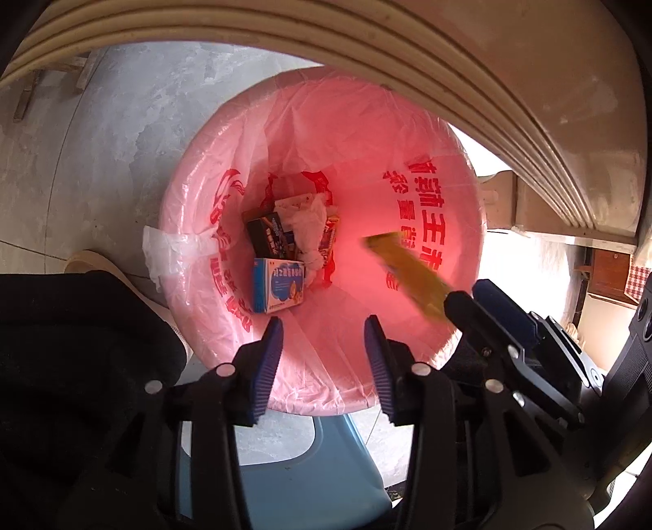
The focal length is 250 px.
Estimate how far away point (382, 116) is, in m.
0.176
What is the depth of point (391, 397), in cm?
7.2
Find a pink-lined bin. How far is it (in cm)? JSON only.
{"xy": [196, 196], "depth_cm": 12.5}
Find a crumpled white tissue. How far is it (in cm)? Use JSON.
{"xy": [308, 228], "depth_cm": 35.9}
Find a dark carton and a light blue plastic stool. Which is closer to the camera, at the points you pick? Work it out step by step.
Dark carton: at (267, 237), depth ≈ 33.2 cm
Light blue plastic stool: at (294, 469), depth ≈ 23.3 cm
Depths: 23.3 < 33.2
Closer: light blue plastic stool
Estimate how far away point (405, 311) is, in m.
0.252
